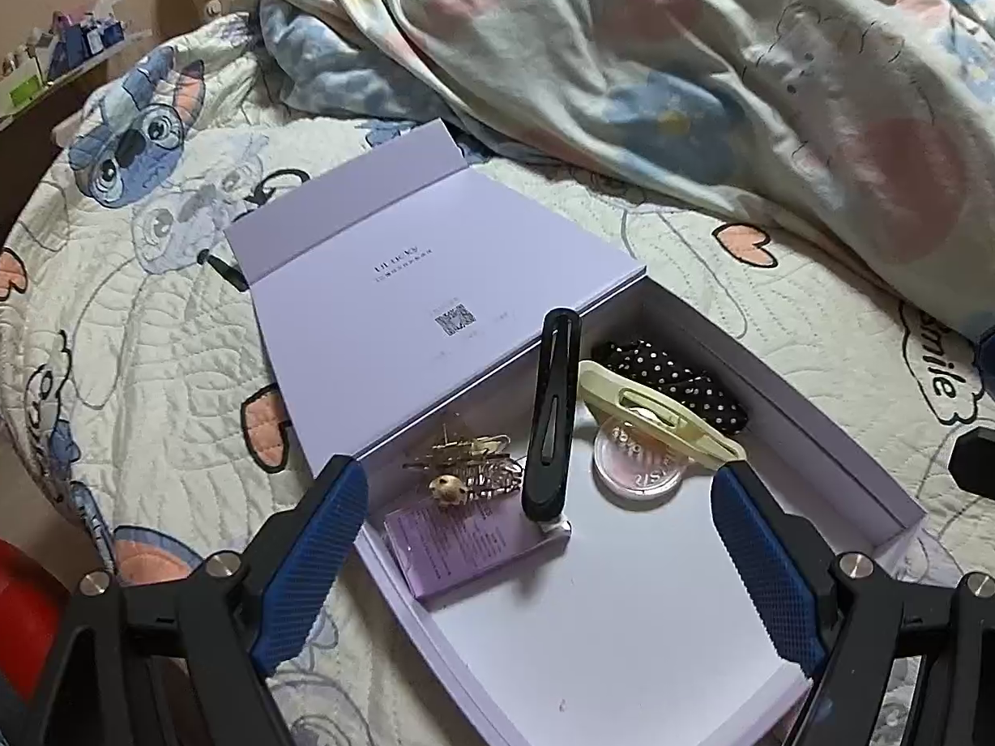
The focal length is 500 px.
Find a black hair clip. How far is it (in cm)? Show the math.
Pixel: (554, 411)
Edges: (540, 522), (564, 308)
Span in pixels = √((564 - 540)² + (522 - 308)²) = 215 px
Physical span ≈ 11.5 cm
Depth = focal length × physical span / span in pixels = 500 × 11.5 / 215 = 26.7 cm
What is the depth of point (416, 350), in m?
0.28
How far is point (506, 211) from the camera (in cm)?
36.7
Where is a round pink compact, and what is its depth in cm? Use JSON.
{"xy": [639, 468], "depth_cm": 26.5}
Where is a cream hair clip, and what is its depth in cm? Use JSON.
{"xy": [659, 415], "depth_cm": 27.2}
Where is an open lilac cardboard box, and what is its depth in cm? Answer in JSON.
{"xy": [619, 662], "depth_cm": 20.6}
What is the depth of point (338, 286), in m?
0.34
